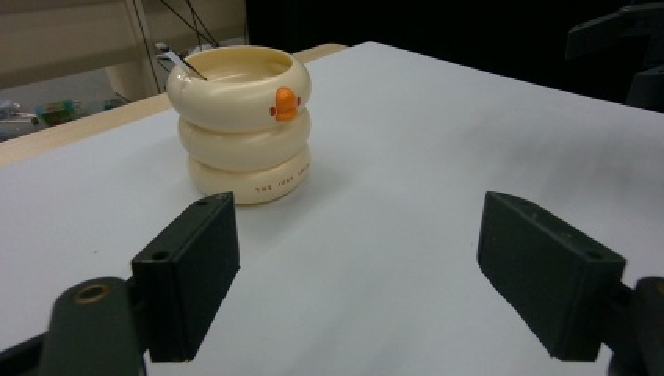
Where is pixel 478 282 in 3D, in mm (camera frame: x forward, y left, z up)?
(222, -96, -62)

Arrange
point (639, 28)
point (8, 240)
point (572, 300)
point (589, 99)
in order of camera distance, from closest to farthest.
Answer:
point (572, 300) < point (8, 240) < point (639, 28) < point (589, 99)

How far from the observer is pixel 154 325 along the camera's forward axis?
0.226ft

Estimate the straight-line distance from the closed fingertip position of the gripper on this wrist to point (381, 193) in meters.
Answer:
0.179

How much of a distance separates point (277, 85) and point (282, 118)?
0.069 ft

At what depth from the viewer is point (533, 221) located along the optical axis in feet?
0.262

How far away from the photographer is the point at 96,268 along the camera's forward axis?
21.3 cm

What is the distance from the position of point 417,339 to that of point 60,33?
1575 mm

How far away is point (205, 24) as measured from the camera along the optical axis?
1532 mm

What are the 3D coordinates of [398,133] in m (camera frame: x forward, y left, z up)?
(0.373, -0.073, 0.060)

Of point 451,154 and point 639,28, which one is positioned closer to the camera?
point 639,28

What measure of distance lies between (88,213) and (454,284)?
10.51 inches

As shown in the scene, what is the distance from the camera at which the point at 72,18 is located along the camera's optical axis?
1.208 metres

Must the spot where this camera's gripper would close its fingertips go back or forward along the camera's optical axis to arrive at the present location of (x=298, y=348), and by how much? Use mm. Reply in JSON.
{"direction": "forward", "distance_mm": 68}

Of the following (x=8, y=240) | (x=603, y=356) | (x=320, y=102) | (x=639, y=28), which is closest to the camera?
(x=603, y=356)

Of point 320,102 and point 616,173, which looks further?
point 320,102

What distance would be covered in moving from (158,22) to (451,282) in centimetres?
161.6

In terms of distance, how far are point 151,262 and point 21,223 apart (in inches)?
10.06

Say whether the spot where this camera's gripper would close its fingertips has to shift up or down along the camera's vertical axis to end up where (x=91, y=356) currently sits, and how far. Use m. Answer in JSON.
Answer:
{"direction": "down", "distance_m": 0.016}

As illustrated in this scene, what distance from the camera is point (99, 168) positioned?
0.983ft

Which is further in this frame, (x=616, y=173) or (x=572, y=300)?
(x=616, y=173)

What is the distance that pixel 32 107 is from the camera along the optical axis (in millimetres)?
1631

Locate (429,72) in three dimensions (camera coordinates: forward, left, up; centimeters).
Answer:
(52.1, -15.0, 17.8)

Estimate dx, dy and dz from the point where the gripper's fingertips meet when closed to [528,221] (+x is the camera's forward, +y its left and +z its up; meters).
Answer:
(-0.033, -0.037, 0.000)

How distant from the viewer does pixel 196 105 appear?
21.8cm

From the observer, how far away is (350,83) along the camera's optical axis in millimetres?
477

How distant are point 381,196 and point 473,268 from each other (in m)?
0.092
